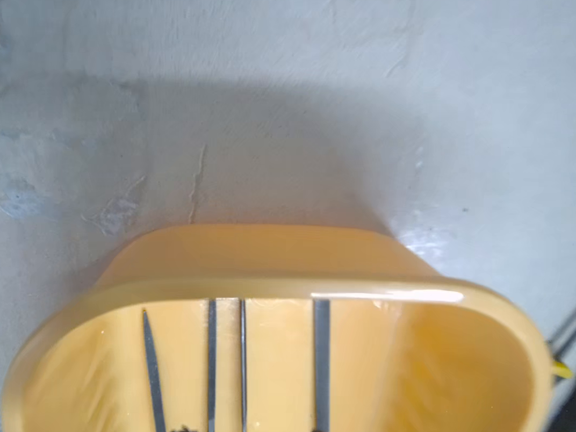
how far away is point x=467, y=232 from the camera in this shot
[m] Maybe 0.169 m.
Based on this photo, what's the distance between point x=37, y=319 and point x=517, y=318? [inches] The distance is about 7.2 in.
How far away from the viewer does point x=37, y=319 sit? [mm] The camera is 150 mm from point x=37, y=319.
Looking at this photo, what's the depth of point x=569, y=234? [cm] I'd say 17.8 cm.
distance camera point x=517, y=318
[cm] The camera is 10.1 cm from point x=517, y=318.
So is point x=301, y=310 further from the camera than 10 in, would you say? Nope.
